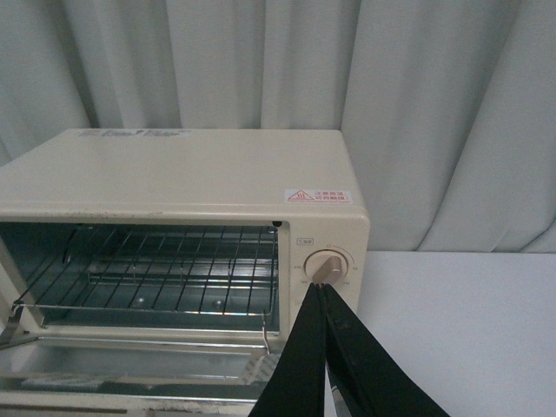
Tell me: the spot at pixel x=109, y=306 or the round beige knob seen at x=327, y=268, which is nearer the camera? The round beige knob seen at x=327, y=268
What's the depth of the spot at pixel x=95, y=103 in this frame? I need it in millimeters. 455 mm
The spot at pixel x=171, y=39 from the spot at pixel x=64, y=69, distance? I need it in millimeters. 147 mm
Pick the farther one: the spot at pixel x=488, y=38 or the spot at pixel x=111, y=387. The spot at pixel x=488, y=38
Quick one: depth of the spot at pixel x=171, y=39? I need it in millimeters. 377 mm
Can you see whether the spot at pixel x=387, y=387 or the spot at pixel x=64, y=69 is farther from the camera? The spot at pixel x=64, y=69
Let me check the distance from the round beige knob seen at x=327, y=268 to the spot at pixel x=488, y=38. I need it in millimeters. 319 mm
